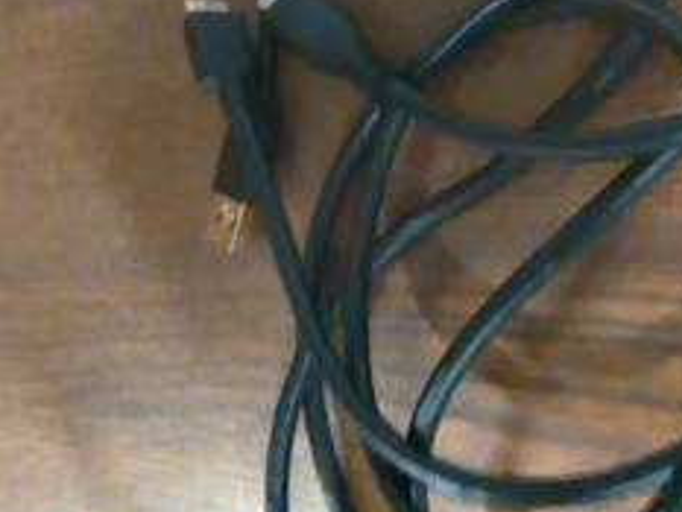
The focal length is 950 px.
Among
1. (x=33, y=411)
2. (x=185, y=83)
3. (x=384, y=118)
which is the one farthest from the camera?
(x=33, y=411)

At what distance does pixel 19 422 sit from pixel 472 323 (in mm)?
161

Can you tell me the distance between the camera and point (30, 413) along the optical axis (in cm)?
29.2

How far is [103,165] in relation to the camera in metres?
0.275

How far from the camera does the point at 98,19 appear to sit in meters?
0.276

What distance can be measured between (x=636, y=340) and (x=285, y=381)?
3.49 inches

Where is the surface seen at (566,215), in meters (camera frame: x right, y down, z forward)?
(0.048, -0.009, 0.199)

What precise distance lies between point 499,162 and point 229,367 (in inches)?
3.60

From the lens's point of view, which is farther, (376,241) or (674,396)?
(376,241)

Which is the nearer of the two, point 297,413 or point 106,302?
point 297,413

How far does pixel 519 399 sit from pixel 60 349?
0.145m

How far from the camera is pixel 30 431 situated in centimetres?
29.2

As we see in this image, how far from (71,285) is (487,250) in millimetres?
133

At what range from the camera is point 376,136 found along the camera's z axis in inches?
8.47

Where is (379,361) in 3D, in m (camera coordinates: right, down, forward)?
(0.009, 0.025, 0.225)

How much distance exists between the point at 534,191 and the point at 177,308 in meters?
0.106

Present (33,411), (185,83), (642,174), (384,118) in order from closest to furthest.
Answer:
(642,174) → (384,118) → (185,83) → (33,411)

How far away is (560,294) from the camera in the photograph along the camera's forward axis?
0.658ft

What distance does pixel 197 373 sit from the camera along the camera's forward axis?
0.837 feet

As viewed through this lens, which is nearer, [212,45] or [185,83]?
[212,45]

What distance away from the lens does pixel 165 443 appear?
10.31 inches

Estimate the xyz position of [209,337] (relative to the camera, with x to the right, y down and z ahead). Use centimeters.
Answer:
(-3.5, 2.1, 25.3)

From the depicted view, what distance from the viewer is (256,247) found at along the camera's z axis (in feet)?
0.803
